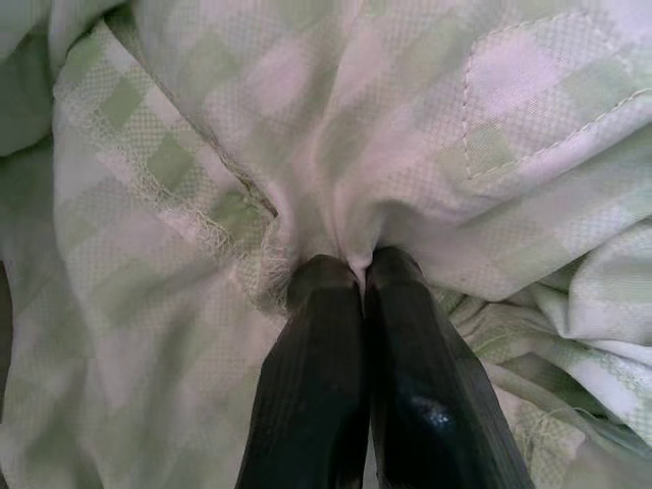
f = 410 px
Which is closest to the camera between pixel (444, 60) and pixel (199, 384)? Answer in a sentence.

Of pixel (444, 60) and pixel (199, 384), nearest the camera position is pixel (444, 60).

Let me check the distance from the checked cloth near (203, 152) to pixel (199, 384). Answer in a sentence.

The straight-line distance between the checked cloth near (203, 152) and pixel (199, 384) is 0.05 m.

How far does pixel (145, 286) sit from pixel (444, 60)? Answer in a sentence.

The direct distance between pixel (444, 60) and pixel (145, 286) works out to 0.08 m.

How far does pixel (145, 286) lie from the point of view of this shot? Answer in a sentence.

Pixel (145, 286) lies at roughly 0.09 m from the camera.

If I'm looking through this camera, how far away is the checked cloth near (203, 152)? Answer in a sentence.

The camera sees the checked cloth near (203, 152) at a depth of 0.09 m.

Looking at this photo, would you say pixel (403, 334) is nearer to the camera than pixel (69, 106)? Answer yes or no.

Yes.

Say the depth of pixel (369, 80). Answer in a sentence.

The distance from the camera to pixel (369, 80) is 0.08 m.

